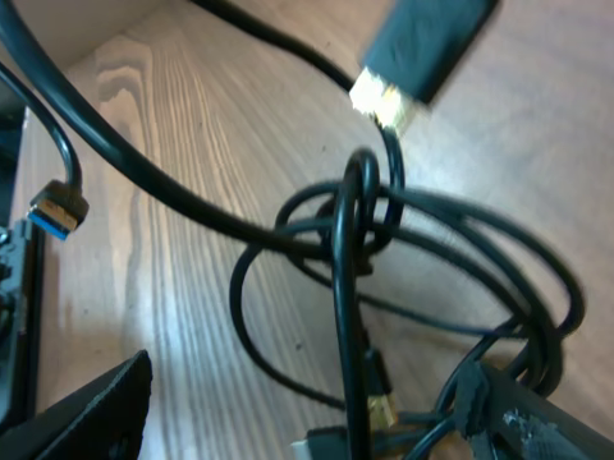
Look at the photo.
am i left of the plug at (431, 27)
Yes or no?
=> yes
